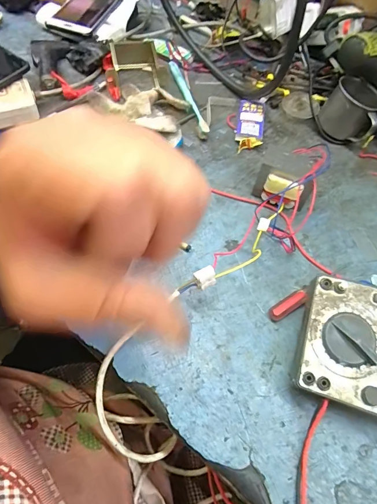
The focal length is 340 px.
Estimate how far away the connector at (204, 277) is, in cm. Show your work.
Edge pixels: (197, 281), (215, 272)
Actual size ≈ 2.0 cm
Size in the image = √((215 − 197)² + (281 − 272)²) = 20 px
Distance = focal length × actual size ÷ size in the image = 340 × 2.0 ÷ 20 = 34.0 cm
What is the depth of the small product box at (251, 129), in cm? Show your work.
Edge pixels: (243, 100), (239, 152)
Actual size ≈ 7.7 cm
Size in the image = √((243 − 239)² + (152 − 100)²) = 52 px
Distance = focal length × actual size ÷ size in the image = 340 × 7.7 ÷ 52 = 50.3 cm
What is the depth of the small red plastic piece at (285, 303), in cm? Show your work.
Edge pixels: (269, 318), (307, 292)
Actual size ≈ 4.8 cm
Size in the image = √((307 − 269)² + (318 − 292)²) = 46 px
Distance = focal length × actual size ÷ size in the image = 340 × 4.8 ÷ 46 = 35.5 cm
